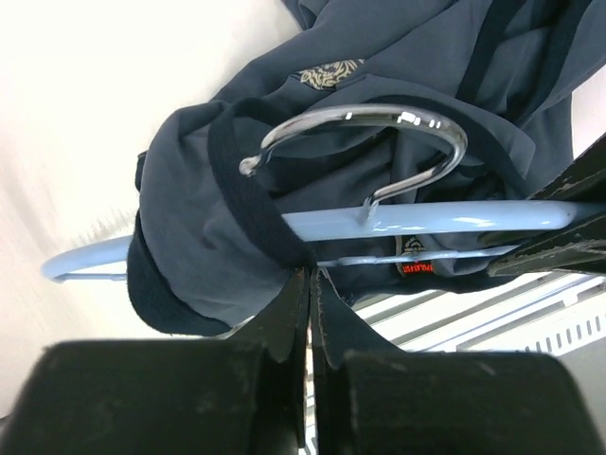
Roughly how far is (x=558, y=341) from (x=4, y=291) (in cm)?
48.2

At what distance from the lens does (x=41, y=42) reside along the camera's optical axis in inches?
9.51

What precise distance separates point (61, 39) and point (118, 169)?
90mm

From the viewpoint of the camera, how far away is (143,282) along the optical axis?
0.161 meters

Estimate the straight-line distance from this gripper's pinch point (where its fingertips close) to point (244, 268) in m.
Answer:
0.027

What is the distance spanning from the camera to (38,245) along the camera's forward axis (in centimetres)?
27.0

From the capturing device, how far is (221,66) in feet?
0.855

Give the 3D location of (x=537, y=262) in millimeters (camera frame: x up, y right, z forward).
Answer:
(-15, 99, 159)

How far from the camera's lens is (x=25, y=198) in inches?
10.28

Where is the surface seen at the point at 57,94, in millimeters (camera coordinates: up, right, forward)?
(91, -171, 250)

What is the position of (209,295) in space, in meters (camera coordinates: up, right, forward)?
(-0.029, -0.043, 0.160)

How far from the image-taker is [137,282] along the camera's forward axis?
6.36 inches

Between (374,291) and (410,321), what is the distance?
0.258 feet

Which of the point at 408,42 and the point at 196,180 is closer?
the point at 196,180

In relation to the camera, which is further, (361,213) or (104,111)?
(104,111)

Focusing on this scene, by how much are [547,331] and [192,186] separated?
0.358 metres

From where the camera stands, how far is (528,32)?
235 mm

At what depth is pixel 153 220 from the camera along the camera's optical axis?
0.155 metres

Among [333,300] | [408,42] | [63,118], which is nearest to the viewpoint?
[333,300]

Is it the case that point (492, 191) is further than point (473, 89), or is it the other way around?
point (492, 191)

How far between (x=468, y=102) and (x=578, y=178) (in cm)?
10.3

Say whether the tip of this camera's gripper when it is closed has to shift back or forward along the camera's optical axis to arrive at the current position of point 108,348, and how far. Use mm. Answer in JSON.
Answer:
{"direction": "back", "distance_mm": 115}

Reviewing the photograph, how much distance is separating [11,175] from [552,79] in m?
0.373

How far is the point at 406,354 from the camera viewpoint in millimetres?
33

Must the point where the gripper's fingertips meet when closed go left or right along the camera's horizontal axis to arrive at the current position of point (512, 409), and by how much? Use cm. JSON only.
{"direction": "right", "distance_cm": 1.6}

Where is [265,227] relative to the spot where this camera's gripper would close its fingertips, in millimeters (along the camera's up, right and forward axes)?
(20, -17, -8)

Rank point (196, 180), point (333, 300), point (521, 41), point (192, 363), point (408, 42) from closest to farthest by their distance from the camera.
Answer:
point (192, 363)
point (333, 300)
point (196, 180)
point (408, 42)
point (521, 41)
